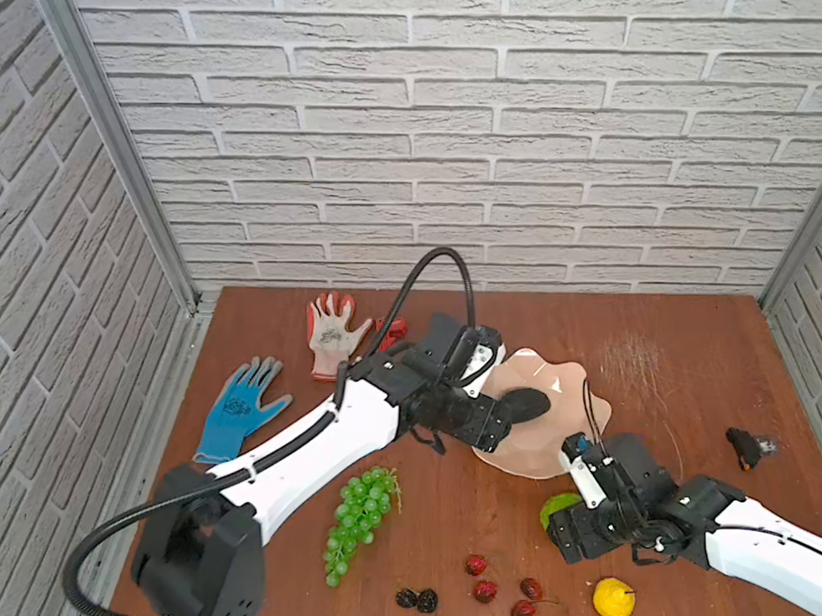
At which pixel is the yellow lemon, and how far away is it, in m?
(614, 600), 0.818 m
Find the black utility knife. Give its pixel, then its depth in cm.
(748, 448), 101.5 cm
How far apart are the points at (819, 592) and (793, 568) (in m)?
0.025
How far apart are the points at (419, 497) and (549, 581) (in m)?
0.234
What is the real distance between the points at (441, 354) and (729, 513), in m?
0.328
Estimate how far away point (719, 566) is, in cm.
58.4
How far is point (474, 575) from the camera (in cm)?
87.6
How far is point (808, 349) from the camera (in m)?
1.174
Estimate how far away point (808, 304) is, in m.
1.177
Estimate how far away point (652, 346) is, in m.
1.180
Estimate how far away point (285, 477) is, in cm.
49.5
